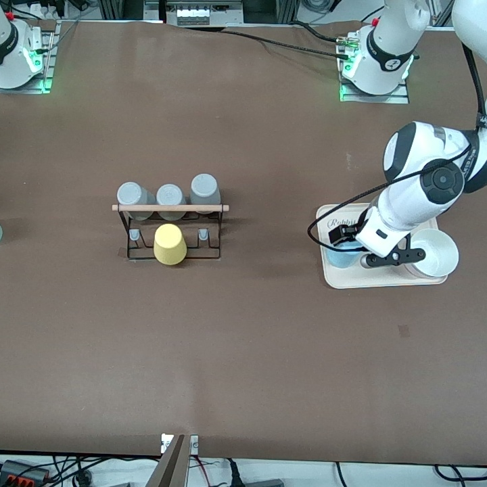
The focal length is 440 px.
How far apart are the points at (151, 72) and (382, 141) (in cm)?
67.8
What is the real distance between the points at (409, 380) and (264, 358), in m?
0.332
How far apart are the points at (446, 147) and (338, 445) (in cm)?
65.3
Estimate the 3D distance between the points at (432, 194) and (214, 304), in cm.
55.0
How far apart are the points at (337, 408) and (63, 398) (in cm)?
61.8
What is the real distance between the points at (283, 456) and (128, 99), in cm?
100.0
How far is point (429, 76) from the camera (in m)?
1.284
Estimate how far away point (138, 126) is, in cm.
123.2
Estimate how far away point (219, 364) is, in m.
1.025
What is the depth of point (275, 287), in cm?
108.2
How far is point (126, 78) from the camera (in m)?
1.273
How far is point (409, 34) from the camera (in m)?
1.063
